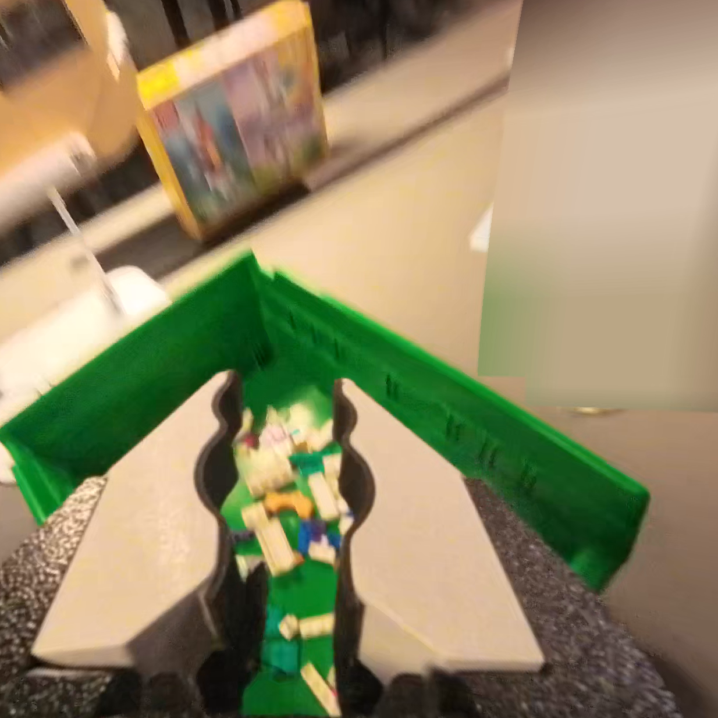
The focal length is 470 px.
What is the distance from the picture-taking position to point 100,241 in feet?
1.837

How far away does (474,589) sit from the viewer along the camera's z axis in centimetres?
7.1

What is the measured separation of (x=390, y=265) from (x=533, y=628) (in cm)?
42.6

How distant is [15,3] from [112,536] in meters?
0.384

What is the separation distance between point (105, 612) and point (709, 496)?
1.157 ft

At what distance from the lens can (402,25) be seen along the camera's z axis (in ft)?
9.101

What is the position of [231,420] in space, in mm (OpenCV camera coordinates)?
(-35, 17, 124)

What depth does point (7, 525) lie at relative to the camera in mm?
319

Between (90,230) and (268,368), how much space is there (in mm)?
360

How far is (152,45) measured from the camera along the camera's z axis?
10.948 feet

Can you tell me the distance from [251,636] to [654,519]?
0.253 m

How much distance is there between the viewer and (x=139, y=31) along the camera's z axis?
11.675 feet

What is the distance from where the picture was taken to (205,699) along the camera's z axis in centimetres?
22.0

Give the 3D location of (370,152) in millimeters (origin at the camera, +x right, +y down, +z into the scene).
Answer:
(5, -236, 609)

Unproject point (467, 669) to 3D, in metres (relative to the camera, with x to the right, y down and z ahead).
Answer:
(0.014, 0.042, 0.060)

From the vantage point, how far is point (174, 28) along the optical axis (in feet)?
7.621

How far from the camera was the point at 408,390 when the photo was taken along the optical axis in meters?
0.290
